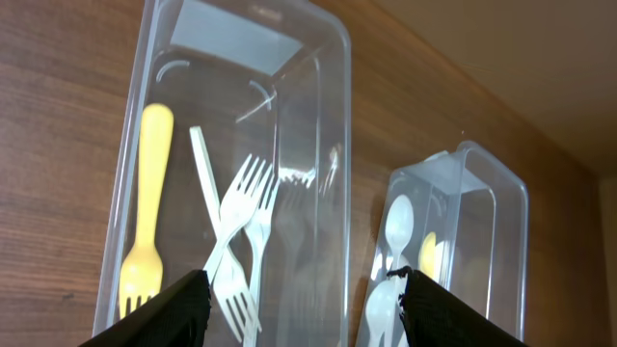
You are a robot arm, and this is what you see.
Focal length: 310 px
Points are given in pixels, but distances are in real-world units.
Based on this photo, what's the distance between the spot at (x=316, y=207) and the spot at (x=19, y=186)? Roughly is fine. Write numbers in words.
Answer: twenty centimetres
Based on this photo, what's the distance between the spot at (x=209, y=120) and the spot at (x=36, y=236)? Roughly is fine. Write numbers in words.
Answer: fourteen centimetres
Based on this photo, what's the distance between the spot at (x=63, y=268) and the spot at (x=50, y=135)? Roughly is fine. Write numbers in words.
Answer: nine centimetres
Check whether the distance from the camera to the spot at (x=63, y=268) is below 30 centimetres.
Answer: yes
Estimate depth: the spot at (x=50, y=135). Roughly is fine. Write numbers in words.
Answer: twenty centimetres
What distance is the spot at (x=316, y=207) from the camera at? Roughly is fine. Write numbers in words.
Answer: twenty-six centimetres
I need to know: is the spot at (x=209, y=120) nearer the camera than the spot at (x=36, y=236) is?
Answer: no
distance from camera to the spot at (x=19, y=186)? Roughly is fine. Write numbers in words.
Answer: nineteen centimetres
